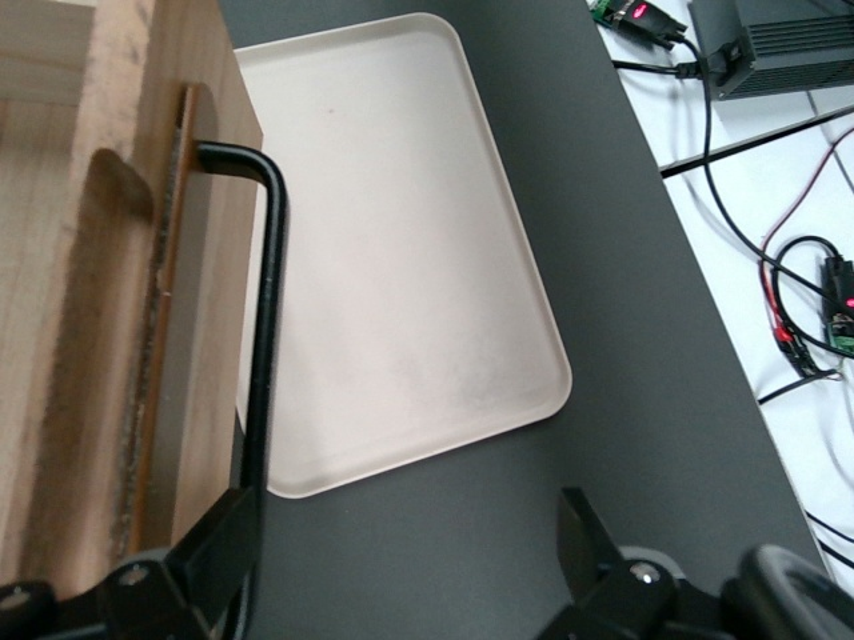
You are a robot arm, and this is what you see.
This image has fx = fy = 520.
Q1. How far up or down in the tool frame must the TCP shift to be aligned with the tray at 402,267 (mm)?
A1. For the arm to point straight at the tray at 402,267, its up/down shift in the gripper frame is 62 mm up.

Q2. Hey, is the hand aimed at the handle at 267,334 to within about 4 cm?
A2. No.

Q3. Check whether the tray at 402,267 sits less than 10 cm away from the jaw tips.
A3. No.

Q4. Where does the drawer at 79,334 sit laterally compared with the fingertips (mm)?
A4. Something like 73 mm to the left.

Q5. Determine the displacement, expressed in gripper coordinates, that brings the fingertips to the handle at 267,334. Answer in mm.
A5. You'd move 42 mm to the left, 48 mm up and 10 mm forward.

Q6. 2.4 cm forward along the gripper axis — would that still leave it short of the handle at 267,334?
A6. No.

